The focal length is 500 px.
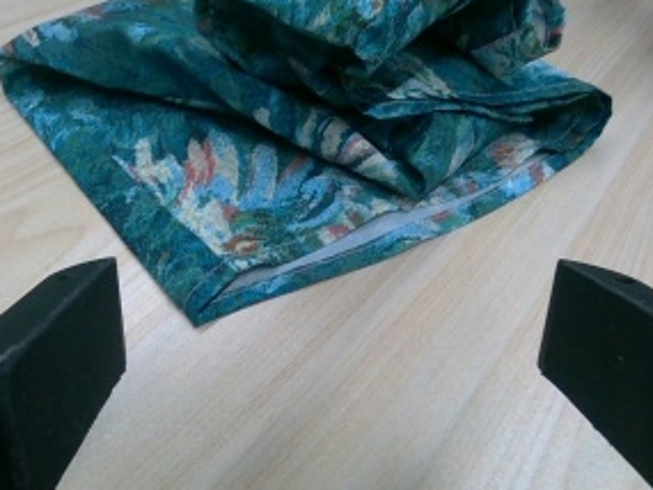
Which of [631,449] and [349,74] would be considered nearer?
[631,449]

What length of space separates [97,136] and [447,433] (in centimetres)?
16.3

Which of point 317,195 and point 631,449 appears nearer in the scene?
point 631,449

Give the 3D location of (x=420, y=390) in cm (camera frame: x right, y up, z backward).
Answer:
(2.7, -4.2, -14.5)

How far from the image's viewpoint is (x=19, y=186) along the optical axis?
0.17 m

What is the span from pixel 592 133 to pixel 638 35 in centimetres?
11.4

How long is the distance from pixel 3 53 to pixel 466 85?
0.599 feet

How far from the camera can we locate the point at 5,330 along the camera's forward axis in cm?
6.5

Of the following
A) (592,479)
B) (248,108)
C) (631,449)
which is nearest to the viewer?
(631,449)

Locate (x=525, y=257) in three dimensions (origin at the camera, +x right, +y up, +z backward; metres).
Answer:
(0.069, -0.004, -0.179)

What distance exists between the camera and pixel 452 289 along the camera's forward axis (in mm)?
168

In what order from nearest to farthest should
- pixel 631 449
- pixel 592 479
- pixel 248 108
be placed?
pixel 631 449 → pixel 592 479 → pixel 248 108

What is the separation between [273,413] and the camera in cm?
13.6

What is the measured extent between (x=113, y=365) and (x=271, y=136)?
12.7cm

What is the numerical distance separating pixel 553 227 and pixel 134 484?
16.2 cm

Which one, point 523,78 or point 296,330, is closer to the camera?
point 296,330

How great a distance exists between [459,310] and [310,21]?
0.325 feet

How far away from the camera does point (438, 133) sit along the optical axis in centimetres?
18.1

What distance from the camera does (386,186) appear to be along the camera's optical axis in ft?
0.61

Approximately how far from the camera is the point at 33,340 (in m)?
0.06

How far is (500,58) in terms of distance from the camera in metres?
0.19

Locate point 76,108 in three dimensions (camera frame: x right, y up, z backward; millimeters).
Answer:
(-103, 56, -197)

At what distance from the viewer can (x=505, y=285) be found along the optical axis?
171 mm
